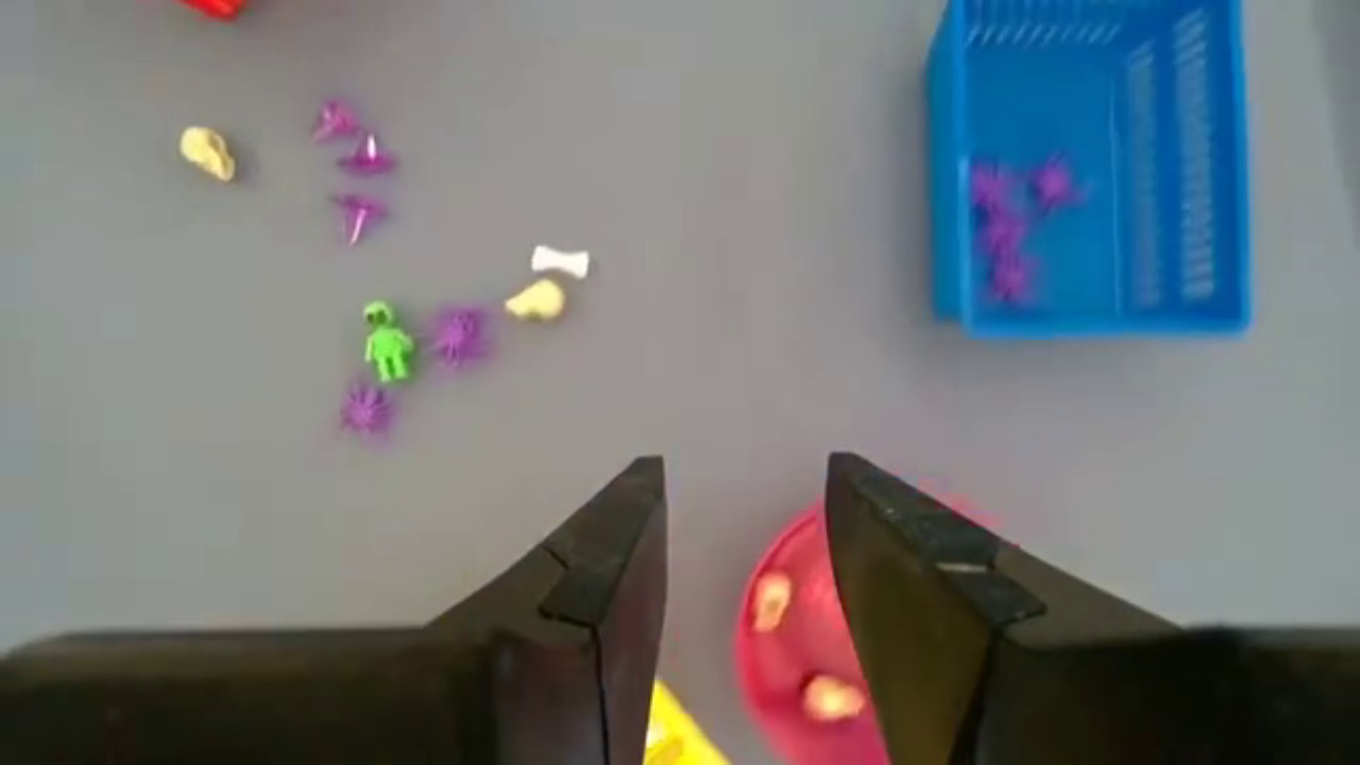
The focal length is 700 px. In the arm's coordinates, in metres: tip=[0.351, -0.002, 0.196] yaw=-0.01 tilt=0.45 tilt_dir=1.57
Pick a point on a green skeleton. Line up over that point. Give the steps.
Green skeleton: pixel (389, 347)
Where the gripper would land: (710, 464)
Gap right in the image ≈ -0.139 m
Gap up in the image ≈ 0.051 m
Image right, in the arm's axes = (cos(yaw), sin(yaw)) = (cos(-0.01), sin(-0.01)) = (1.000, -0.010)
Image up, in the arm's axes = (-sin(yaw), cos(yaw)) = (0.010, 1.000)
Move = gap right × image right + gap up × image up = -0.139 × (1.000, -0.010) + 0.051 × (0.010, 1.000) = (-0.138, 0.052) m
Goal = tip + move = (0.351, -0.002) + (-0.138, 0.052) = (0.213, 0.050) m
Length of the move = √((-0.138)² + 0.052²) = 0.147 m
Already lined up (within 0.02 m)? 0.147 ≥ 0.02, so no
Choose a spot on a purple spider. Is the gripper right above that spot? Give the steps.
Purple spider: pixel (460, 341)
Where the gripper would land: (710, 464)
Gap right in the image ≈ -0.109 m
Gap up in the image ≈ 0.053 m
Image right, in the arm's axes = (cos(yaw), sin(yaw)) = (cos(-0.01), sin(-0.01)) = (1.000, -0.010)
Image up, in the arm's axes = (-sin(yaw), cos(yaw)) = (0.010, 1.000)
Move = gap right × image right + gap up × image up = -0.109 × (1.000, -0.010) + 0.053 × (0.010, 1.000) = (-0.108, 0.054) m
Goal = tip + move = (0.351, -0.002) + (-0.108, 0.054) = (0.243, 0.052) m
Length of the move = √((-0.108)² + 0.054²) = 0.121 m
Lined up (within 0.02 m)? 0.121 ≥ 0.02, so no
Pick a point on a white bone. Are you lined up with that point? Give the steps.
White bone: pixel (549, 262)
Where the gripper would land: (710, 464)
Gap right in the image ≈ -0.072 m
Gap up in the image ≈ 0.089 m
Image right, in the arm's axes = (cos(yaw), sin(yaw)) = (cos(-0.01), sin(-0.01)) = (1.000, -0.010)
Image up, in the arm's axes = (-sin(yaw), cos(yaw)) = (0.010, 1.000)
Move = gap right × image right + gap up × image up = -0.072 × (1.000, -0.010) + 0.089 × (0.010, 1.000) = (-0.071, 0.090) m
Goal = tip + move = (0.351, -0.002) + (-0.071, 0.090) = (0.280, 0.088) m
Length of the move = √((-0.071)² + 0.090²) = 0.115 m
Lined up (within 0.02 m)? 0.115 ≥ 0.02, so no
